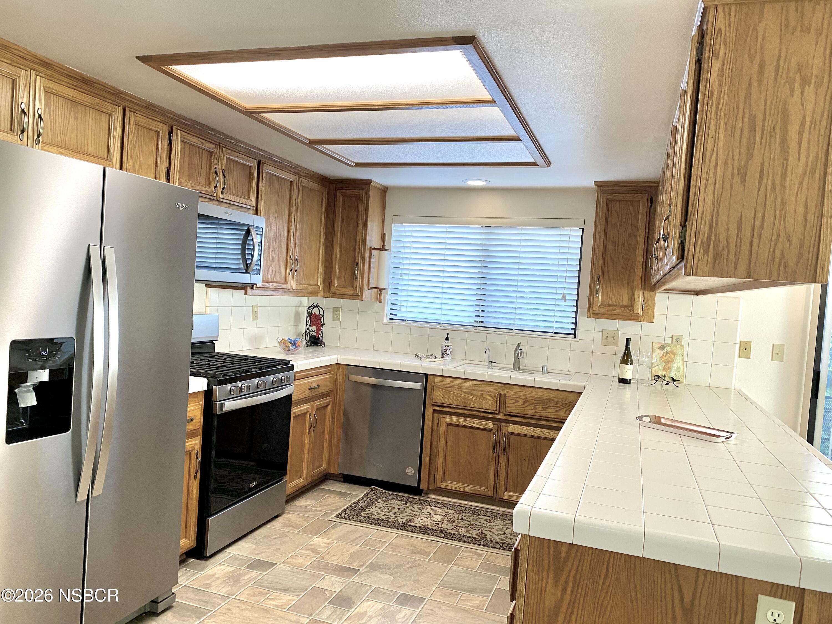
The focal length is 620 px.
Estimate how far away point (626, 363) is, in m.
4.052
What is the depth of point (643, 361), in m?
4.038
